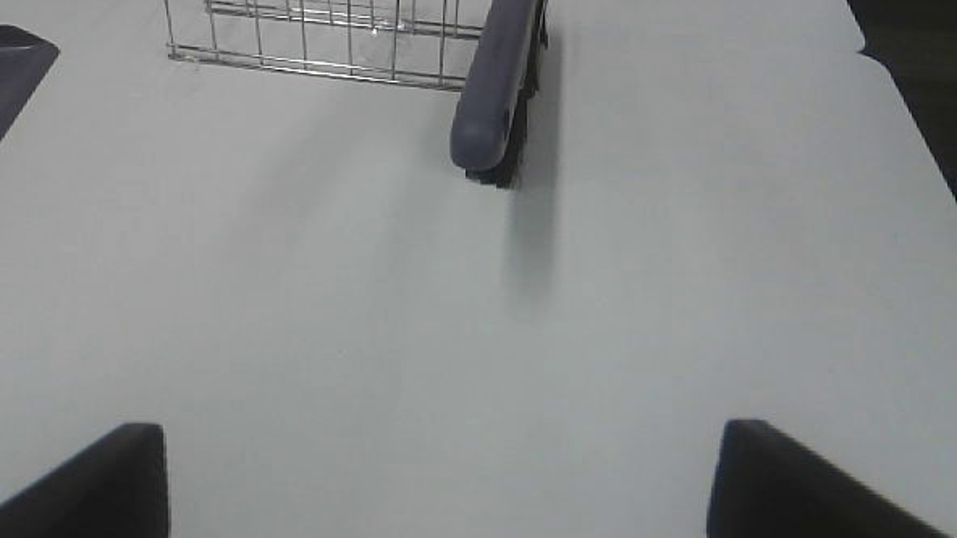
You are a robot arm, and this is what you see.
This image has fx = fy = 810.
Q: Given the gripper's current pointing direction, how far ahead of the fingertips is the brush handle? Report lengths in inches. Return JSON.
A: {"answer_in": 13.1}
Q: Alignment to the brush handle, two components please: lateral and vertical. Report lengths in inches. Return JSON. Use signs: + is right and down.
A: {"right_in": 1.4, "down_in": -0.5}
